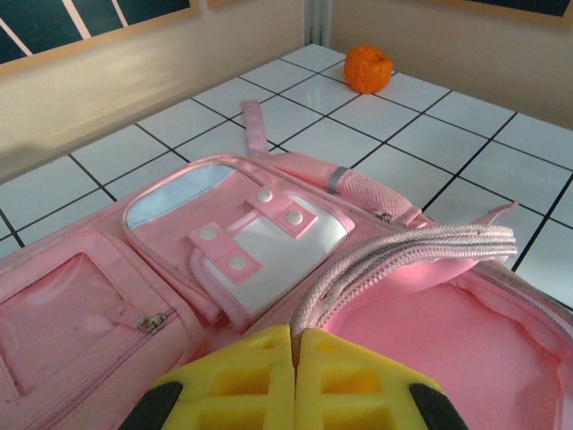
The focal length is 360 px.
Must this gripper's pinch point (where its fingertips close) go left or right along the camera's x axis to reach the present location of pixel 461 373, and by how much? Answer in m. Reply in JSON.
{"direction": "right", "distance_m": 0.097}

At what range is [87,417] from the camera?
16.9 centimetres

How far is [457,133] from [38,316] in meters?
0.498

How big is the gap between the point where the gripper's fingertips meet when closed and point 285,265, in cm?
15.0

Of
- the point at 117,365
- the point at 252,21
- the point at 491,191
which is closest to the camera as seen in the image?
the point at 117,365

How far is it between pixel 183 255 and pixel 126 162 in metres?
0.266

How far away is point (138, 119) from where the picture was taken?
1.801 feet

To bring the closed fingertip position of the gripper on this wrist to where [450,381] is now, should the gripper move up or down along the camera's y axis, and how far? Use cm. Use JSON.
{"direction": "down", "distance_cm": 5.6}

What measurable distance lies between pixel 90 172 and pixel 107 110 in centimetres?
12.1

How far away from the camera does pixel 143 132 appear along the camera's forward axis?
50.5cm

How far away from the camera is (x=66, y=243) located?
0.840 ft

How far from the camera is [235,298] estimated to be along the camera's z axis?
0.218 m

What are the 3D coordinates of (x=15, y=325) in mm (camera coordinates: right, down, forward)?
(-168, 68, 219)

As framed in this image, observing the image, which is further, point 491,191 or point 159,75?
point 159,75

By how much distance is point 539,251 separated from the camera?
0.336 metres

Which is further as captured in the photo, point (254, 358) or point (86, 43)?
point (86, 43)

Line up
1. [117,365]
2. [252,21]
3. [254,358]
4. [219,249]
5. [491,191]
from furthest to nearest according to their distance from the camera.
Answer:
[252,21] → [491,191] → [219,249] → [117,365] → [254,358]

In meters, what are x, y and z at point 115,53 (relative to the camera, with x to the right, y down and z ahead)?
(-0.235, -0.228, 0.489)

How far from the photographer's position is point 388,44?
65.0 centimetres

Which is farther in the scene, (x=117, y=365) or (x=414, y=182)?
(x=414, y=182)

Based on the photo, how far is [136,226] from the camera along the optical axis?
0.274 meters

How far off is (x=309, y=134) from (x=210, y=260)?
0.296 meters

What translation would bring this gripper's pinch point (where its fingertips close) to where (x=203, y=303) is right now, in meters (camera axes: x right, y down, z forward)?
(-0.051, 0.019, 0.123)

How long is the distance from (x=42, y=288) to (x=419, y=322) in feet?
0.807

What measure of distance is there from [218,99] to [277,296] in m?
0.423

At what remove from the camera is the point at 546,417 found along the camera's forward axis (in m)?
0.183

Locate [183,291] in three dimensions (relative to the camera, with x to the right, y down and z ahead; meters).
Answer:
(-0.064, 0.047, 0.224)
